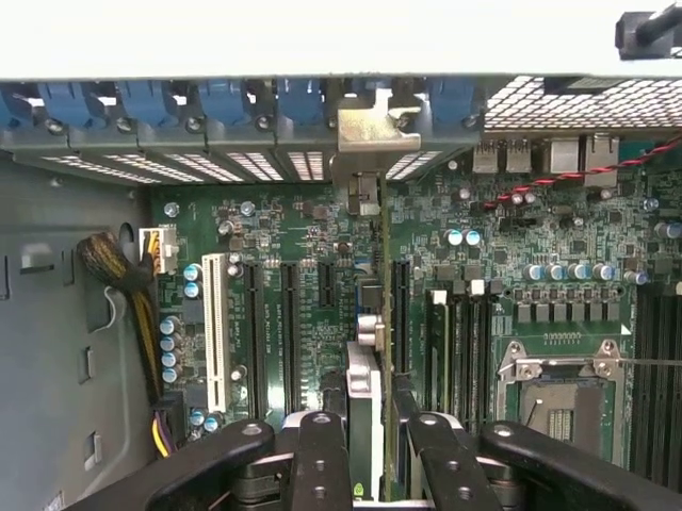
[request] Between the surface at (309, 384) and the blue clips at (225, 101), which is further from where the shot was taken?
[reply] surface at (309, 384)
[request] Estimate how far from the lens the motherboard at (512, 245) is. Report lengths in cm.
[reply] 23.7
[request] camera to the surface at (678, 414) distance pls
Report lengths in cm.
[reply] 24.7
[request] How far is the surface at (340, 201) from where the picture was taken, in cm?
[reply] 23.3
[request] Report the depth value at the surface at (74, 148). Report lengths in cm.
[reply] 12.3
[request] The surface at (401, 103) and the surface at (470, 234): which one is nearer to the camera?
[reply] surface at (401, 103)
